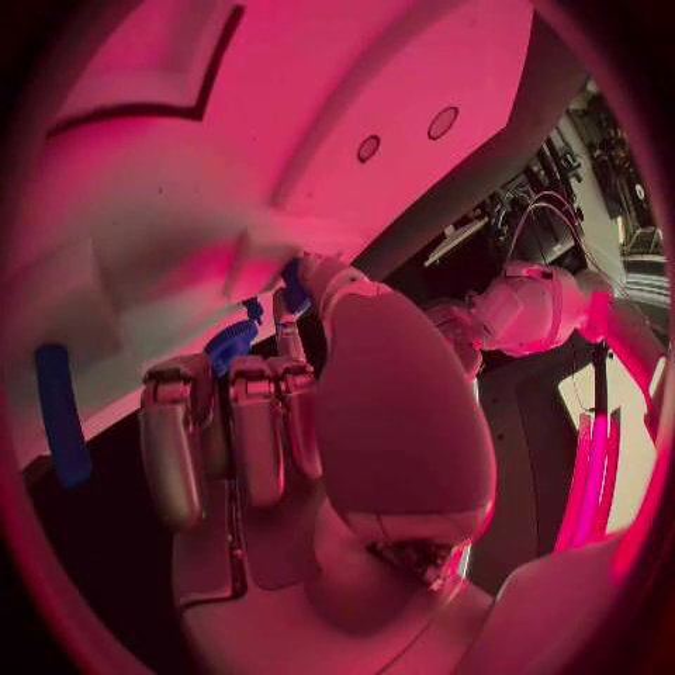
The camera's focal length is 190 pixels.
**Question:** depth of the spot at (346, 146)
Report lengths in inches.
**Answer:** Roughly 2.5 in from the viewpoint.

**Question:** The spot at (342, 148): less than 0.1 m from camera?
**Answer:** yes

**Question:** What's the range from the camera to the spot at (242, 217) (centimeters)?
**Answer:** Somewhere near 7.4 cm.

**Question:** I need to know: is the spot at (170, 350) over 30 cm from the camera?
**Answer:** no

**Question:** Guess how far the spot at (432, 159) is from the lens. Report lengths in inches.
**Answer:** It's 4.2 in away.

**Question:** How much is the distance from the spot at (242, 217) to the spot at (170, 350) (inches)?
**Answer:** They're about 4.4 in apart.

